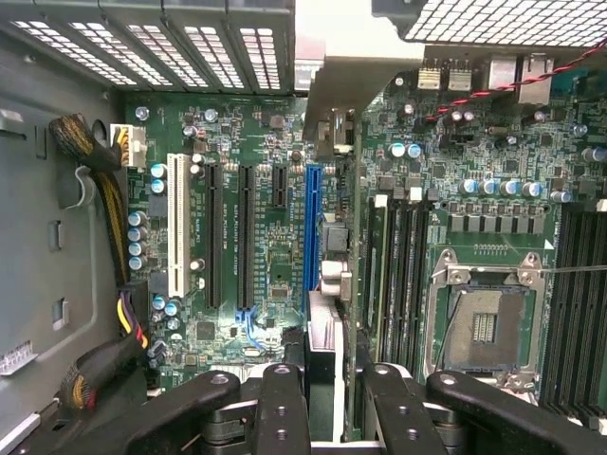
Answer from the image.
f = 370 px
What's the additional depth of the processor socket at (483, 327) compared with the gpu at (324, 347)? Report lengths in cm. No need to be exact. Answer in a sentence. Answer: Along the viewing axis, the processor socket at (483, 327) lies beyond the gpu at (324, 347) by 13 centimetres.
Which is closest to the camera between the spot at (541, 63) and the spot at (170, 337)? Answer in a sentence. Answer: For the spot at (541, 63) versus the spot at (170, 337), closer to the camera is the spot at (541, 63).
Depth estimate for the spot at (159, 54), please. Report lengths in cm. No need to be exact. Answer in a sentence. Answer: Measured from the camera, the spot at (159, 54) is 16 centimetres away.
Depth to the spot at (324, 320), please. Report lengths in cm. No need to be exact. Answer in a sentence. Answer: The depth of the spot at (324, 320) is 13 centimetres.
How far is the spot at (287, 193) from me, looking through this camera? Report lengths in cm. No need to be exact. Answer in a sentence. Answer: The depth of the spot at (287, 193) is 23 centimetres.
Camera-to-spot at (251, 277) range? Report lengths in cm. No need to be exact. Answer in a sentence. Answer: Measured from the camera, the spot at (251, 277) is 24 centimetres away.
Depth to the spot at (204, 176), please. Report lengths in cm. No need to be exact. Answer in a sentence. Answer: From the viewpoint of this photo, the spot at (204, 176) is 23 centimetres away.
